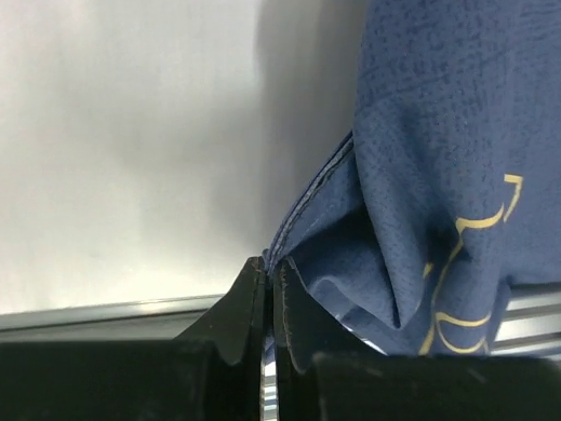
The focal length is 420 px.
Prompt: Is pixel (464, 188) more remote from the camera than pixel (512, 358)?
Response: yes

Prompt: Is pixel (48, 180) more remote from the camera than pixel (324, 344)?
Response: yes

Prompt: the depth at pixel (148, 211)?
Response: 7 in

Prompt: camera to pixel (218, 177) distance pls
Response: 7 in

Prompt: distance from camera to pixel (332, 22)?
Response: 6 in

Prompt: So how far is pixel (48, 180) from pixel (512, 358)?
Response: 7 in

